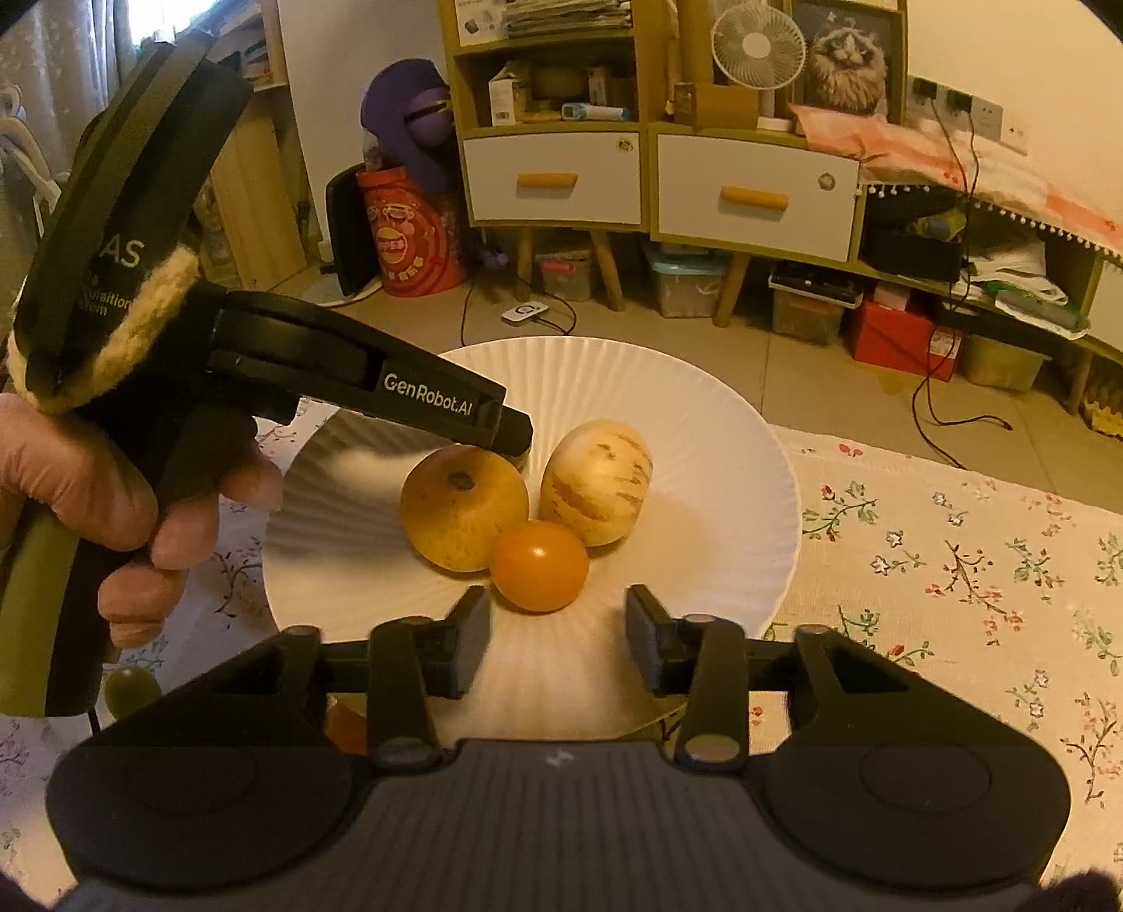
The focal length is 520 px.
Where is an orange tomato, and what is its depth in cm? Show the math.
Location: (539, 565)
Opposite edges: (518, 524), (562, 609)
Apparent size = sqrt((562 - 518)^2 + (609 - 524)^2) = 96 px
Physical size ≈ 3.4 cm
Distance = focal length * physical size / apparent size = 520 * 3.4 / 96 = 18.4 cm
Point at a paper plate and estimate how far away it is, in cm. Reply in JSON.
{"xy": [738, 449], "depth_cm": 21.0}
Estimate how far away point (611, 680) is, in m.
0.15
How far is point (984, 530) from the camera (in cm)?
19.9
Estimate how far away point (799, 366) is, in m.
0.89
